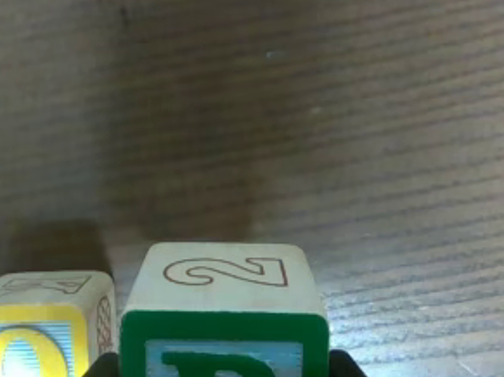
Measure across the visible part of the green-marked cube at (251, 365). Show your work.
Real size ≈ 2.9 cm
Edges: (121, 363), (326, 367)
Apparent size = sqrt((326 - 121)^2 + (367 - 363)^2) = 205 px
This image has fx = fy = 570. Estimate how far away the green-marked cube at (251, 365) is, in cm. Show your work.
Depth = focal length * real size / apparent size = 570 * 2.9 / 205 = 8.1 cm
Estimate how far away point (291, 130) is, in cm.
14.2
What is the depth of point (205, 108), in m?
0.142
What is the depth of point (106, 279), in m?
0.141
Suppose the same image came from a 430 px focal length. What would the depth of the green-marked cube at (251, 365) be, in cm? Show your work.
Depth = focal length * real size / apparent size = 430 * 2.9 / 205 = 6.1 cm
